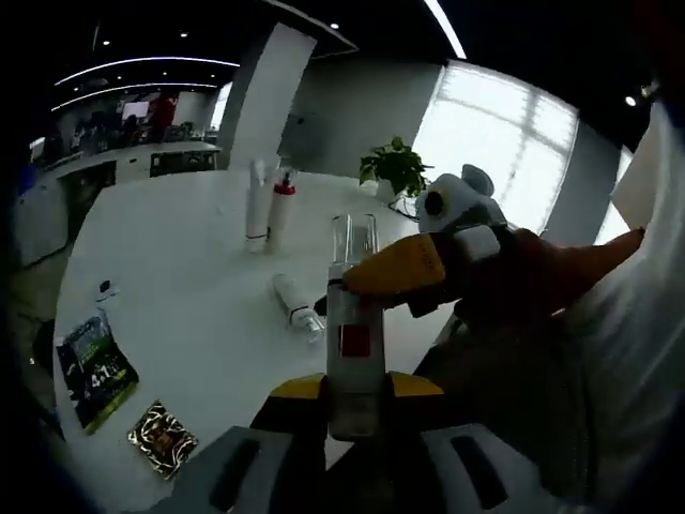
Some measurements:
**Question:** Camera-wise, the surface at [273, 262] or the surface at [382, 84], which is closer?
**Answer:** The surface at [273, 262]

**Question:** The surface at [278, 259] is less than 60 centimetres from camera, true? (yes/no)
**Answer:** Yes

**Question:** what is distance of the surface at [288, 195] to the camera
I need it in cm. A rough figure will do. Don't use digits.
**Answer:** Thirty-nine centimetres

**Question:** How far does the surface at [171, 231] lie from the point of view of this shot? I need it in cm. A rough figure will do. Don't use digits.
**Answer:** Thirty-seven centimetres

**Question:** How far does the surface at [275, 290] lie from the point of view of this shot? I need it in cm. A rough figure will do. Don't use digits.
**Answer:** Thirty-two centimetres

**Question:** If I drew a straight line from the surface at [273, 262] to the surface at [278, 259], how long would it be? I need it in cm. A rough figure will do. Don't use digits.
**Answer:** Two centimetres

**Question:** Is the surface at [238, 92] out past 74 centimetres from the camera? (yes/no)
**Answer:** Yes

